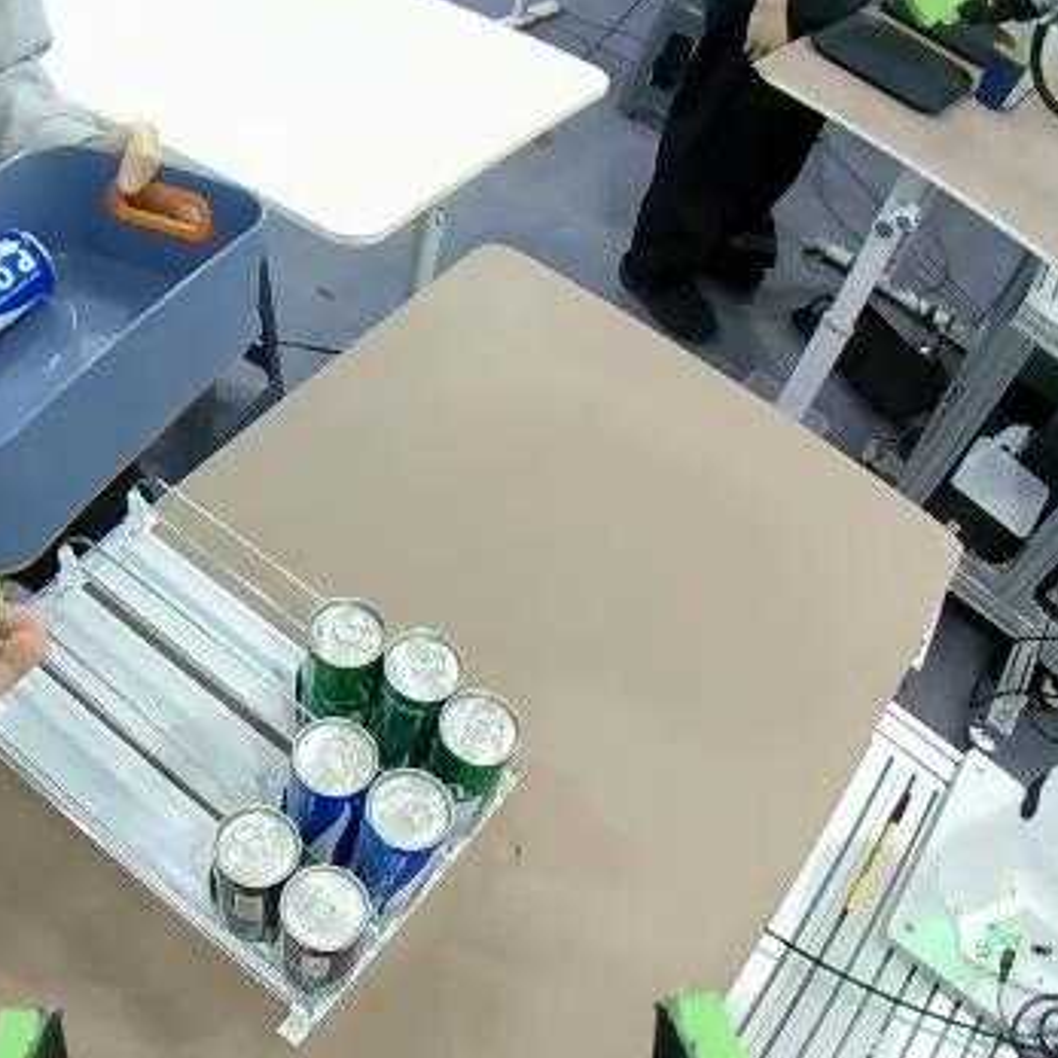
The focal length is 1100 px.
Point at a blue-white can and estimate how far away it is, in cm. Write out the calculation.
Pixel: (336, 760)
Opposite edges: (290, 776), (363, 798)
Span in the image = √((363 − 290)² + (798 − 776)²) = 76 px
Actual span ≈ 4.5 cm
Depth = focal length × actual span ÷ span in the image = 1100 × 4.5 ÷ 76 = 65.1 cm
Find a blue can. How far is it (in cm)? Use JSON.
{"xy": [4, 275], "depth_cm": 64.9}
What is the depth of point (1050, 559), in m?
1.834
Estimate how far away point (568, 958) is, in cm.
74.8
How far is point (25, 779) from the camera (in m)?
0.765
